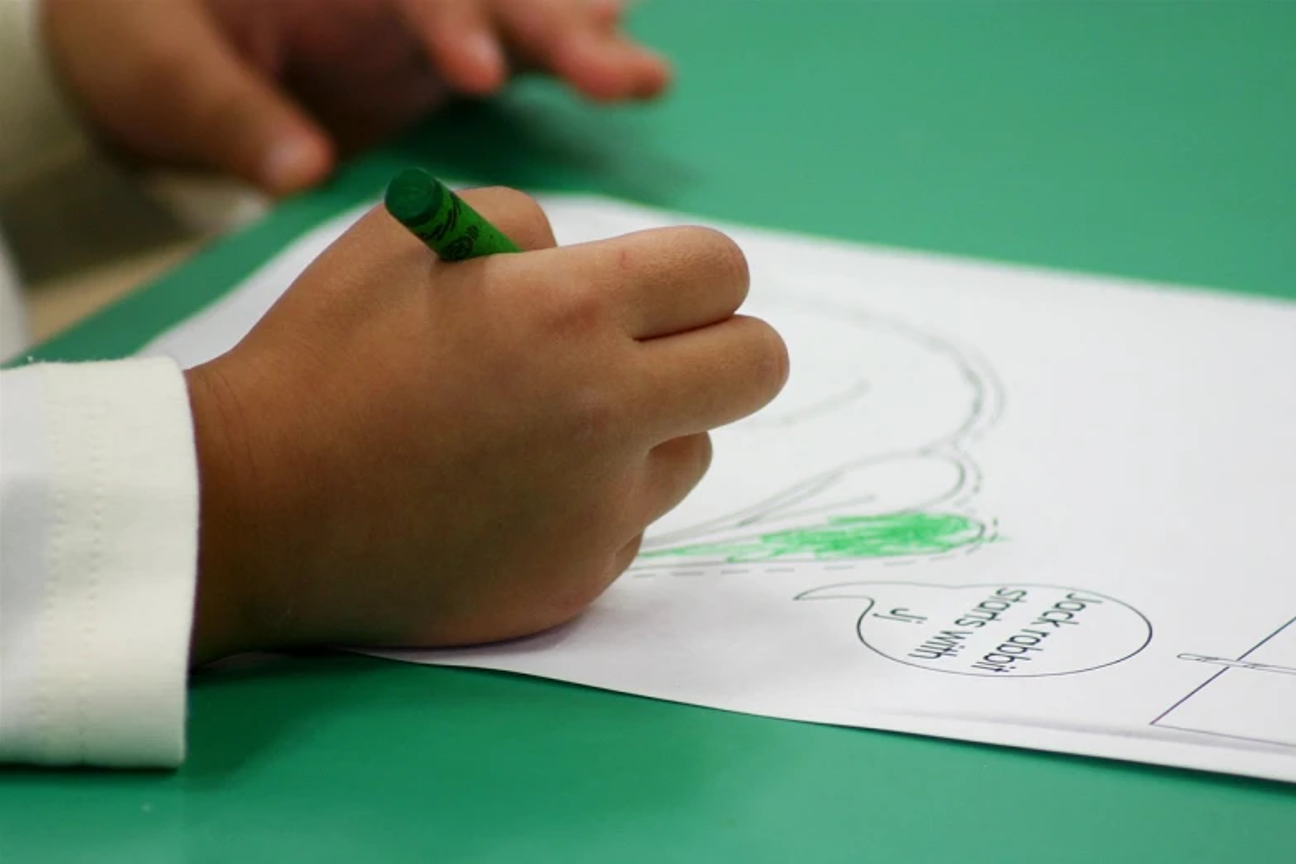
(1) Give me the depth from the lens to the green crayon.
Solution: 365 millimetres
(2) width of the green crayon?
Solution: 10 millimetres
